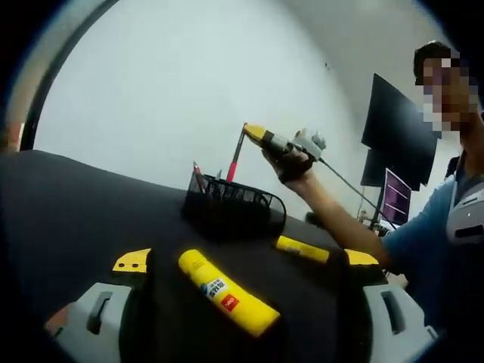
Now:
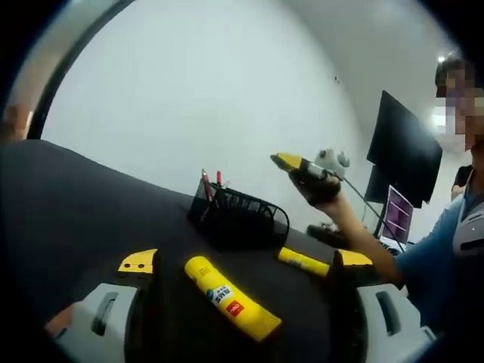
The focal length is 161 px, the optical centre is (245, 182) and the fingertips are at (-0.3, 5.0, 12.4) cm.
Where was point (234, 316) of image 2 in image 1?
[229, 310]
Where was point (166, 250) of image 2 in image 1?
[161, 246]
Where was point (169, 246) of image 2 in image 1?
[164, 241]
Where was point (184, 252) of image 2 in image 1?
[178, 247]
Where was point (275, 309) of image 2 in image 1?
[273, 301]
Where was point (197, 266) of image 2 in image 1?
[191, 260]
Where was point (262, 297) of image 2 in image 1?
[258, 288]
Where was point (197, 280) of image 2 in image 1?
[190, 275]
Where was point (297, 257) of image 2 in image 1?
[295, 245]
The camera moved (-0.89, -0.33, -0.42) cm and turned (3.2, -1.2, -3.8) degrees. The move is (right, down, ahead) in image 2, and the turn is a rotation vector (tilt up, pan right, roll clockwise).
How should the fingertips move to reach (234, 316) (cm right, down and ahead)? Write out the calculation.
Match in image 1: (229, 310)
Lens distortion: too large to triangulate
Depth by eye ≈ 9.6 cm
Right of the camera ≈ -0.9 cm
Down from the camera ≈ 10.9 cm
From the fingertips = (right, down, depth) - fingertips = (-0.9, 10.9, 9.6) - (-0.3, 5.0, 12.4) = (-0.6, 5.9, -2.8) cm
Is that point where the fingertips would close? no
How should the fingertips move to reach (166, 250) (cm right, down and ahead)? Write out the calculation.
Match in image 1: (161, 246)
Lens distortion: too large to triangulate
Depth by eye ≈ 18.0 cm
Right of the camera ≈ -10.4 cm
Down from the camera ≈ 9.0 cm
From the fingertips = (right, down, depth) - fingertips = (-10.4, 9.0, 18.0) - (-0.3, 5.0, 12.4) = (-10.1, 4.0, 5.6) cm
Is that point where the fingertips would close? no
